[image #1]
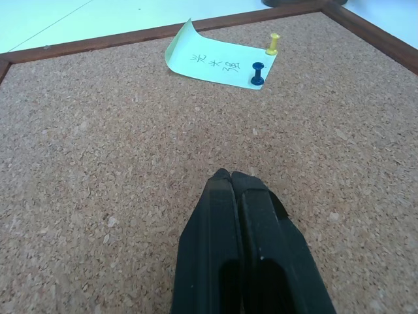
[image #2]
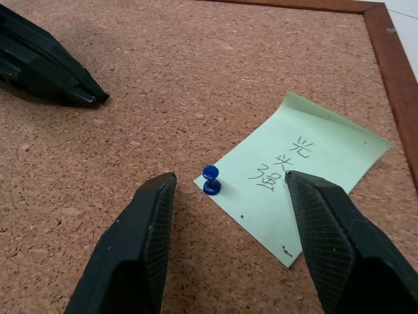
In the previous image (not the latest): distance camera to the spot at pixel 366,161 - 11.5 cm
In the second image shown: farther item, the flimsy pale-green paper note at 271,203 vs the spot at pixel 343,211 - the flimsy pale-green paper note at 271,203
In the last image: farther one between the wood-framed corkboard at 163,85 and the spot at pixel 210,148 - the wood-framed corkboard at 163,85
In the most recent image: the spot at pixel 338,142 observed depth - 12.6 cm
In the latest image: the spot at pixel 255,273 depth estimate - 9.3 cm
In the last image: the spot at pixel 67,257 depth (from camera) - 9.7 cm
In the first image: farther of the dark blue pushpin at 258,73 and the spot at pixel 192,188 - the dark blue pushpin at 258,73
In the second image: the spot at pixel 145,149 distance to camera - 12.5 cm
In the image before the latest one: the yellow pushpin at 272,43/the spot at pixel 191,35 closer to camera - the yellow pushpin at 272,43
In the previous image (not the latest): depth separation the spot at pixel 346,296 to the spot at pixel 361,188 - 2.5 cm
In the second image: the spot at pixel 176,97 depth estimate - 14.6 cm
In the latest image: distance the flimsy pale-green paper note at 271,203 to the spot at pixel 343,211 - 3.8 cm
